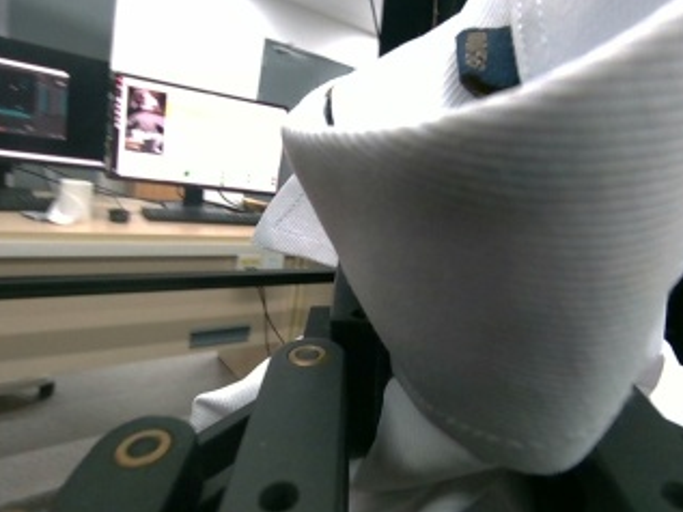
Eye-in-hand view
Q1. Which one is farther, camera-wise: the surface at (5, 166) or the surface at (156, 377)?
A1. The surface at (156, 377).

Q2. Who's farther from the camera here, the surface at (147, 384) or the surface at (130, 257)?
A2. The surface at (147, 384).

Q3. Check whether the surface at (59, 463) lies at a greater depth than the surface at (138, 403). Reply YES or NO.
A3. NO.

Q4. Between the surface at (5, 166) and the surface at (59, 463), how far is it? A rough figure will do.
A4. 0.9 metres.

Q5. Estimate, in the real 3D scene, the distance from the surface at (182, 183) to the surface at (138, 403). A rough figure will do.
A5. 0.8 metres.

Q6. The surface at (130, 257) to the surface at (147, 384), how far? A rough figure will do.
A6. 0.8 metres.

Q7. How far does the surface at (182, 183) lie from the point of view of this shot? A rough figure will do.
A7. 1.8 metres.

